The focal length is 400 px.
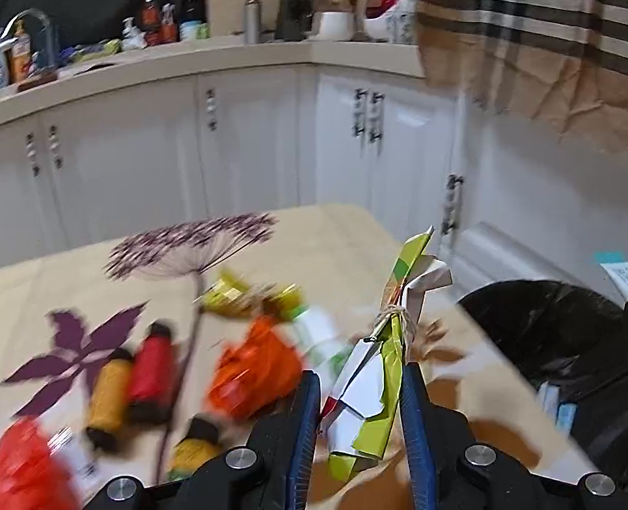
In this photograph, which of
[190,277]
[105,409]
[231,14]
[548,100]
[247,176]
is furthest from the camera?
[231,14]

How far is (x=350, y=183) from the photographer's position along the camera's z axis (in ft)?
3.45

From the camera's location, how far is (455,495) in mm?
65

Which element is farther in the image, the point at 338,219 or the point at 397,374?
the point at 338,219

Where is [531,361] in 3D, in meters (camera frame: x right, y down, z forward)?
(0.270, 0.131, 0.432)

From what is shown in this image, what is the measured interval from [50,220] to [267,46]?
29.76 inches

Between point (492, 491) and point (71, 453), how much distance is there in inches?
8.06

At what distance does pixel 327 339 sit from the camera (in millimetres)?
208

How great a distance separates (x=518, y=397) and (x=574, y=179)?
0.40 meters

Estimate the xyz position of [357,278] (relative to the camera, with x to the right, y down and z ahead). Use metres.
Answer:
(0.034, 0.018, 0.307)

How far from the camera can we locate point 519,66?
42.9cm

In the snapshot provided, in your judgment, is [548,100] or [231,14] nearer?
[548,100]

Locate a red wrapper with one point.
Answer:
(21, 489)

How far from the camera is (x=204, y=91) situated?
0.98 metres

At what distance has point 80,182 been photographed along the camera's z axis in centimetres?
93.7

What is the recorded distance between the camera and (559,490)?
6.0 cm

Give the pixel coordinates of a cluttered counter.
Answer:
[107,60]

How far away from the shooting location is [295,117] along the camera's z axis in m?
1.12

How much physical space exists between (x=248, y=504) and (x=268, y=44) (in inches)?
43.32
